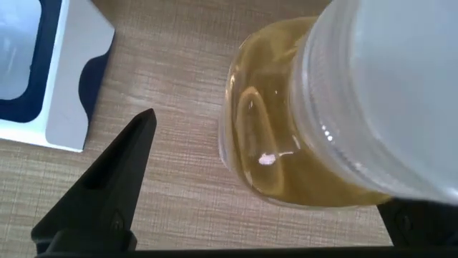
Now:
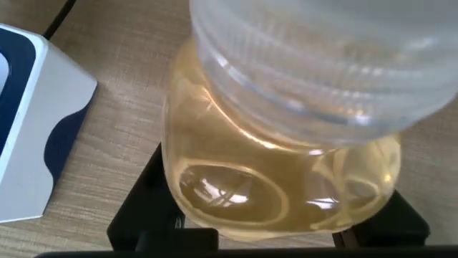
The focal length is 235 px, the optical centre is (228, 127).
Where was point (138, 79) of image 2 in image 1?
[151, 26]
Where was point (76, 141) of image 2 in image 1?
[101, 86]
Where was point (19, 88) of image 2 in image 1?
[53, 24]
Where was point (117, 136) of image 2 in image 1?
[138, 80]
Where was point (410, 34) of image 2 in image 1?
out of view
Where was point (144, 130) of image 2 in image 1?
[163, 73]
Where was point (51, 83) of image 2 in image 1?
[78, 23]
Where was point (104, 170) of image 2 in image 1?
[130, 111]
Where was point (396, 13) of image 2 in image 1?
out of view
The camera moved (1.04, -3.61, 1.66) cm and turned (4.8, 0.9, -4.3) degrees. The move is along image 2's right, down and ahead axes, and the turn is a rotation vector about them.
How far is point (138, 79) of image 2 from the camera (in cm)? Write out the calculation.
Match in image 1: (151, 26)
Lens distortion: small
With the camera's turn undone = (151, 26) rotated by (-4.8, -0.9, 4.3) degrees = (156, 43)
Shift in y = 43 - 79 = -36 px
Pixels from centre = 43 - 127 = -84 px
Depth = (focal length × move down - pixels from centre × move ahead) / shift = (235 × (-3.61) - (-84) × 1.66) / (-36) = (-848.35 - (-139.44)) / (-36) = -708.91 / (-36) = 19.7 cm
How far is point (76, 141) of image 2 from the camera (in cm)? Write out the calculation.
Match in image 1: (101, 86)
Lens distortion: small
With the camera's turn undone = (101, 86) rotated by (-4.8, -0.9, 4.3) degrees = (101, 96)
Shift in y = 96 - 141 = -45 px
Pixels from centre = 96 - 127 = -31 px
Depth = (focal length × move down - pixels from centre × move ahead) / shift = (235 × (-3.61) - (-31) × 1.66) / (-45) = (-848.35 - (-51.46)) / (-45) = -796.89 / (-45) = 17.7 cm
